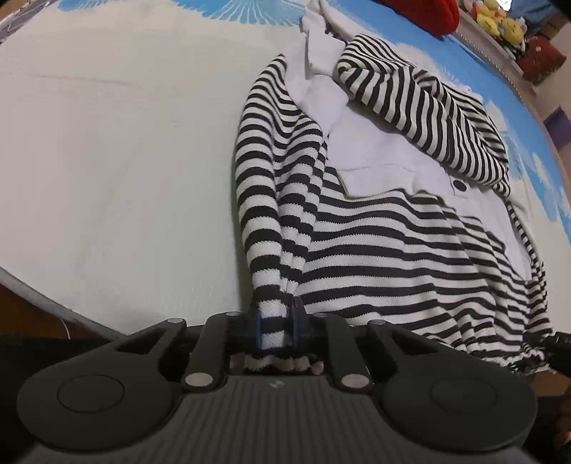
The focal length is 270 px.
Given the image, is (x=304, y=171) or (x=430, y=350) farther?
(x=304, y=171)

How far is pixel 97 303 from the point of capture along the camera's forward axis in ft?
0.487

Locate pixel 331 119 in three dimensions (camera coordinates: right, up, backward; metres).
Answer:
(0.050, 0.118, -0.238)

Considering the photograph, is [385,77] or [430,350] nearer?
[430,350]

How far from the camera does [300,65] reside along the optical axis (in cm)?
25.6

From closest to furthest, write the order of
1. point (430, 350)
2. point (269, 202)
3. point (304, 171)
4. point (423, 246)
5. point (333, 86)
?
point (430, 350), point (269, 202), point (304, 171), point (423, 246), point (333, 86)

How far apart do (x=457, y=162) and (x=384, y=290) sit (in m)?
0.203

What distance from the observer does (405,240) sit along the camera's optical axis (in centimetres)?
21.3

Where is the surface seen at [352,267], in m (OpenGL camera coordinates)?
(0.053, -0.020, -0.188)

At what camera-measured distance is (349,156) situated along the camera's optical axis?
0.774 ft

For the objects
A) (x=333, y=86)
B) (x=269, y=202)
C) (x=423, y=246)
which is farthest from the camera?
(x=333, y=86)

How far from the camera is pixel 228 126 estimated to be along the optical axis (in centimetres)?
21.8

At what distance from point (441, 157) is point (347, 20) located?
29.1 centimetres

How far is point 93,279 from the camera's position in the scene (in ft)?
0.499

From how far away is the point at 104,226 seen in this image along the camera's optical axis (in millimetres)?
165

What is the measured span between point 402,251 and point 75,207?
27.0cm

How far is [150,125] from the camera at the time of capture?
0.199m

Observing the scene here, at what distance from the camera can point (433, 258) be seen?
217mm

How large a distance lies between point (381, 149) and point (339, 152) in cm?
5.2

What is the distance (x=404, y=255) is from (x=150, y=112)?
260mm

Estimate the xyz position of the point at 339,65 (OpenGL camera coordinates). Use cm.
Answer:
(6.6, 19.4, -24.3)

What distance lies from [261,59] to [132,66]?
0.152m

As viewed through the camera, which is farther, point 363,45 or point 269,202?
point 363,45
